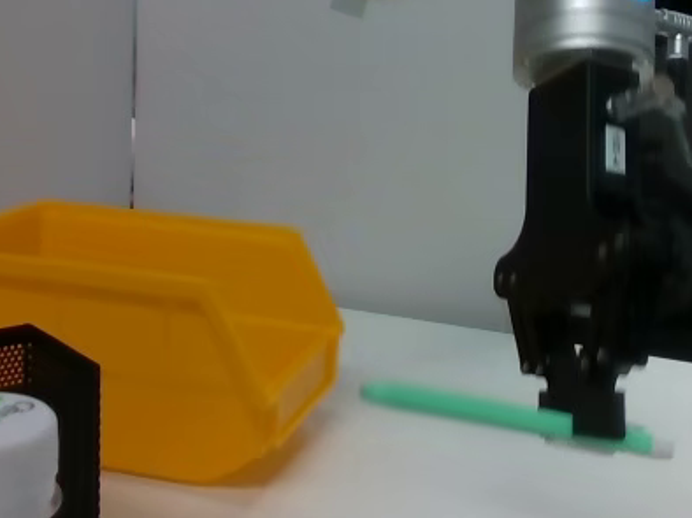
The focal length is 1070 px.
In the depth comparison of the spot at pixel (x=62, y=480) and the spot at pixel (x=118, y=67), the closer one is the spot at pixel (x=62, y=480).
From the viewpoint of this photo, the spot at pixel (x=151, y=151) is 38.2 inches away.
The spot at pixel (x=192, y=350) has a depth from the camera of 21.9 inches.
